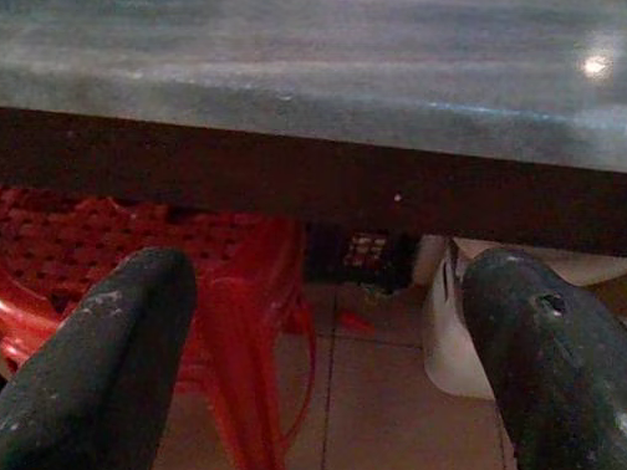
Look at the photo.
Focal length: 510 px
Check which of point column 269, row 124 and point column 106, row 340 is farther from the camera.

Point column 269, row 124

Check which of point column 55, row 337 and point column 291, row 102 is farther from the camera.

Point column 291, row 102

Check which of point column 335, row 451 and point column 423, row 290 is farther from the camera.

Point column 423, row 290

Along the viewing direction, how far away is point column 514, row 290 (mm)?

Approx. 87 millimeters

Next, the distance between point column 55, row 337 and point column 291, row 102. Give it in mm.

Approx. 100 millimeters

